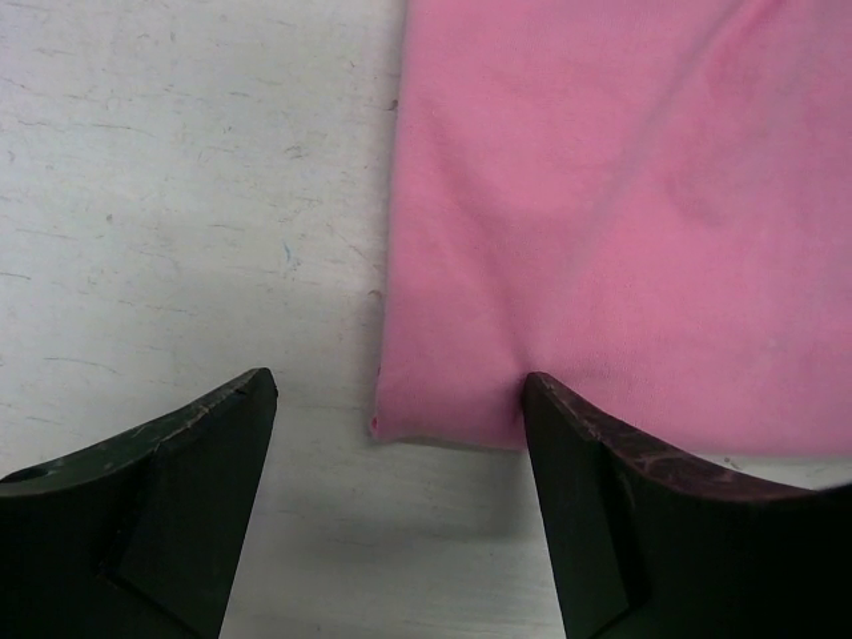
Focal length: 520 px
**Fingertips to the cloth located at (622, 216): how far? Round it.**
~0.08 meters.

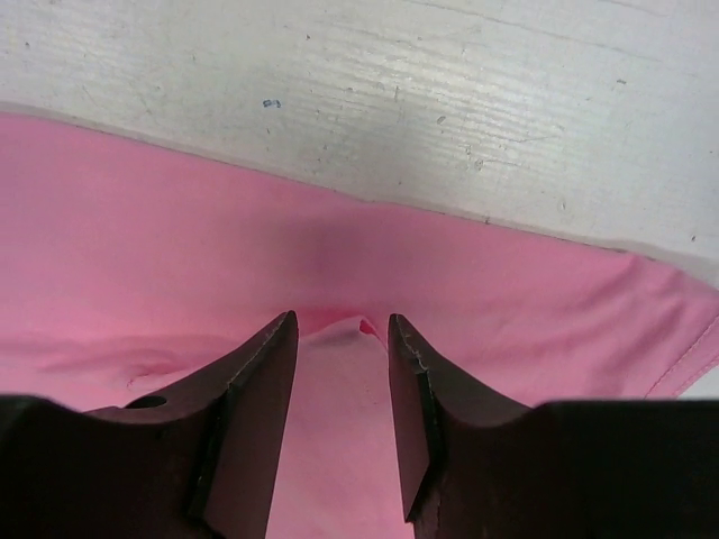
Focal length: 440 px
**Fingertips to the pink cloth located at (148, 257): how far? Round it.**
~0.10 meters.

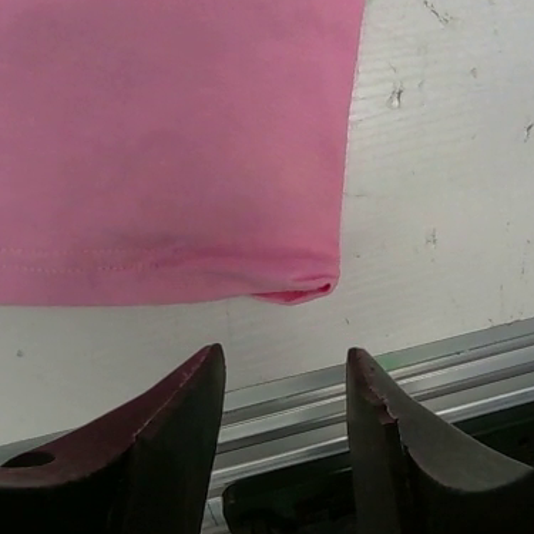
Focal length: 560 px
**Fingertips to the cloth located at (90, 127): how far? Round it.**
~0.09 meters.

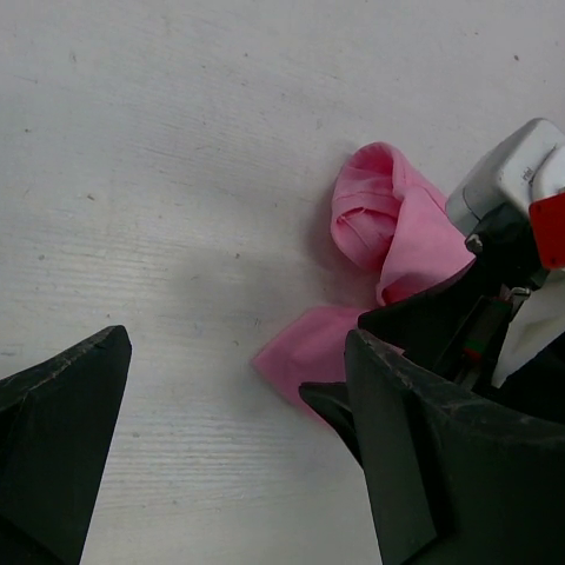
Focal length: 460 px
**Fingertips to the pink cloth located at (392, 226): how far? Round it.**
~0.18 meters.

